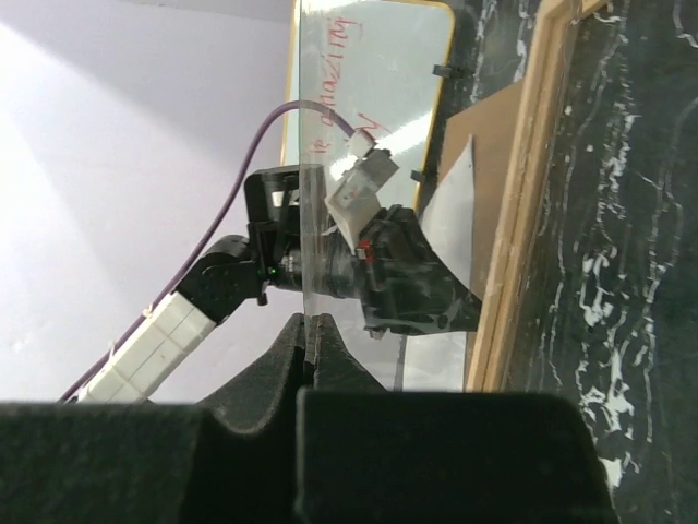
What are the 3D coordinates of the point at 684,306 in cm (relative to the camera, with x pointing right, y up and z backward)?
(14.2, -1.9, -20.3)

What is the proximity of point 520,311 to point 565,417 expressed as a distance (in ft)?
1.15

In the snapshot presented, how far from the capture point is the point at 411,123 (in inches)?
27.52

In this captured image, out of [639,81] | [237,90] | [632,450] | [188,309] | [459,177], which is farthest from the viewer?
[237,90]

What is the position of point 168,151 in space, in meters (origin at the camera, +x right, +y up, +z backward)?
(-0.337, 0.206, -0.870)

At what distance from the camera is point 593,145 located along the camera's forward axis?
291mm

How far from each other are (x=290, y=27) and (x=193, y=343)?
63.7 cm

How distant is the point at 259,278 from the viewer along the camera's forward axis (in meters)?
0.45

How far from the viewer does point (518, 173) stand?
1.154 ft

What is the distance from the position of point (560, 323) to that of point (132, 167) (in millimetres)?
812

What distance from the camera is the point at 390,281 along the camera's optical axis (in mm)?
391

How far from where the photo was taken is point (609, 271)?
25.9cm

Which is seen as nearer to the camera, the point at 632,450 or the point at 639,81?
the point at 632,450

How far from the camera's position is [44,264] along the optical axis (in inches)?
34.51

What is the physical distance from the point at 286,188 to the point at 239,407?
1.179 ft

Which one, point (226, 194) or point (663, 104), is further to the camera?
point (226, 194)

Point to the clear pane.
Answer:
(366, 98)

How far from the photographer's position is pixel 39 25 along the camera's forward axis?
828mm
